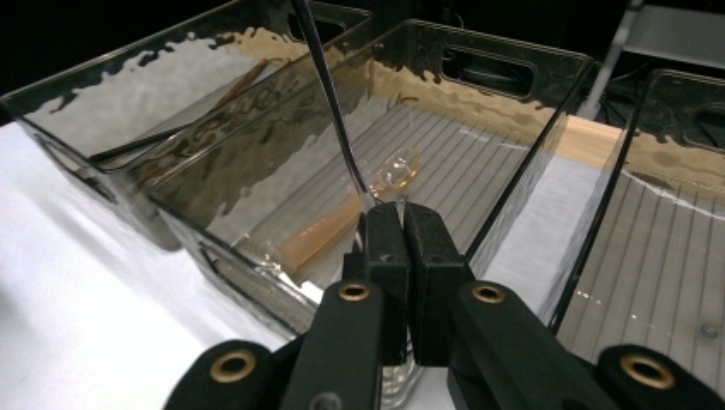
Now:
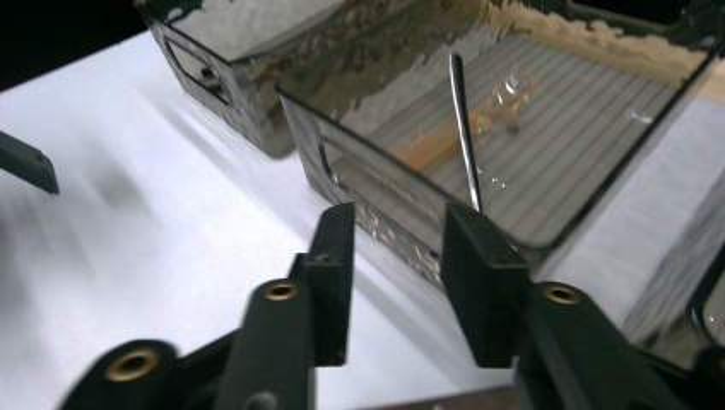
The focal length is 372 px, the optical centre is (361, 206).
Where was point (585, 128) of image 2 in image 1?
[467, 192]
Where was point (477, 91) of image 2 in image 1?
[370, 161]
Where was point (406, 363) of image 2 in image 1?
out of view
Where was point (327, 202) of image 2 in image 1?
[224, 296]
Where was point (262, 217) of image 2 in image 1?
[154, 320]
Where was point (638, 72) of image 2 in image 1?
[508, 133]
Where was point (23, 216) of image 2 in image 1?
out of view
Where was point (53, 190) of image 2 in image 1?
out of view
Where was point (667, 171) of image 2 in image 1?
[536, 227]
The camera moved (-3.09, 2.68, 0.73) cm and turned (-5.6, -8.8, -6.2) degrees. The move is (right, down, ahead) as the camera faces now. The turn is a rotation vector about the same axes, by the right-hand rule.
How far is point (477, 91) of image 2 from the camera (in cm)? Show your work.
Match in image 1: (370, 161)
Lens distortion: small
With the camera's turn undone = (370, 161) rotated by (5.6, 8.8, 6.2) degrees = (435, 127)
Disparity in x = 435 - 477 = -42 px
Pixels from centre = 435 - 361 = 74 px
Depth = (focal length * move right - pixels from centre * move ahead) / disparity = (372 * (-3.09) - 74 * 0.73) / (-42) = (-1149.48 - 54.02) / (-42) = -1203.5 / (-42) = 28.7 cm
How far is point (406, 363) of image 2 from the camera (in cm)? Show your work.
Match in image 1: out of view, so can't triangulate
Depth ~ 17.1 cm
